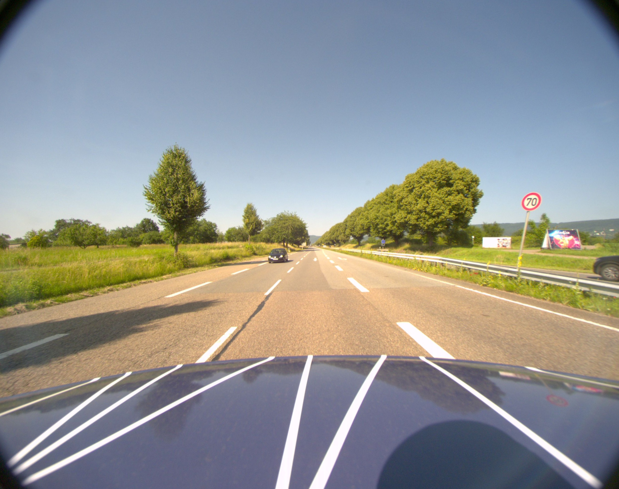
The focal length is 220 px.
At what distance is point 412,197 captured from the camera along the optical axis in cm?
3686

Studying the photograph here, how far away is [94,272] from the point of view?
35.4ft

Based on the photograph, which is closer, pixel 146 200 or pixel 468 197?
pixel 146 200

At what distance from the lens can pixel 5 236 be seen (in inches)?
1673

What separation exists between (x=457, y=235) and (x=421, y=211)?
18.7 m

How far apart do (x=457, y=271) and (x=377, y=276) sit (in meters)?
4.24

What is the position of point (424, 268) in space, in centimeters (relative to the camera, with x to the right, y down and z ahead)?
(621, 115, 1191)

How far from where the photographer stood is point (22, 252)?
14722mm

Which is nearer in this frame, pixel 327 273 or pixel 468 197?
pixel 327 273

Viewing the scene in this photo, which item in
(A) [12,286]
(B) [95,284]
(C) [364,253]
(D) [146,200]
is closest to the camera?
(A) [12,286]

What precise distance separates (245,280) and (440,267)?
1121 cm

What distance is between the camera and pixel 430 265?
42.8 feet

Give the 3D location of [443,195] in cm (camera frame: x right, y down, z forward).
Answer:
(2058, -789, 3367)

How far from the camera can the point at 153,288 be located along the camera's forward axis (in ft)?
32.7

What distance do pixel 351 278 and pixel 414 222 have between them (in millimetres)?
29520

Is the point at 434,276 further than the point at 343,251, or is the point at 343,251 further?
the point at 343,251

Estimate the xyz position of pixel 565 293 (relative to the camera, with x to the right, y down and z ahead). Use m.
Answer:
(7.00, 1.26, 5.97)

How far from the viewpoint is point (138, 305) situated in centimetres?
683

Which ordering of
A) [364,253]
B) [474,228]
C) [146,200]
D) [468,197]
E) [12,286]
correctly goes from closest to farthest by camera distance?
[12,286]
[146,200]
[364,253]
[468,197]
[474,228]

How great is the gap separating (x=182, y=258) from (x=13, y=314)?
1258 cm

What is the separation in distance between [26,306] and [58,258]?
988cm

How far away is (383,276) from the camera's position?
34.7ft

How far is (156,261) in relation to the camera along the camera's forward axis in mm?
16083
